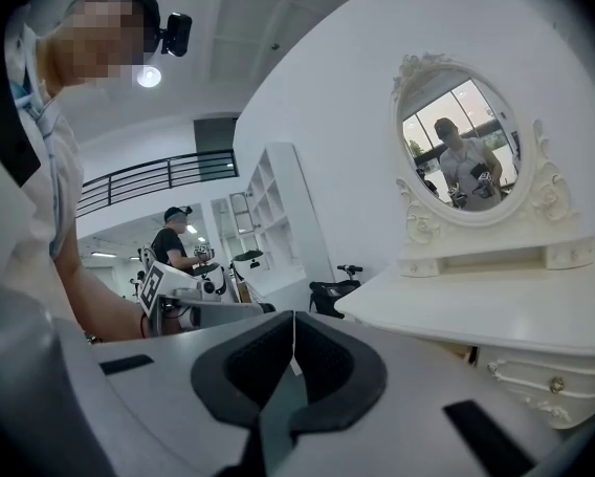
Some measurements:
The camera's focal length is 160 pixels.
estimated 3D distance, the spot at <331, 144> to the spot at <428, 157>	605 millimetres
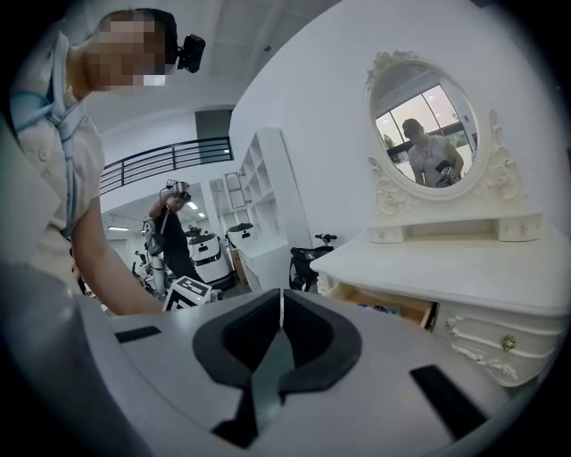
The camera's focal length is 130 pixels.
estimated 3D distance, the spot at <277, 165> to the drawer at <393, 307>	1253 millimetres
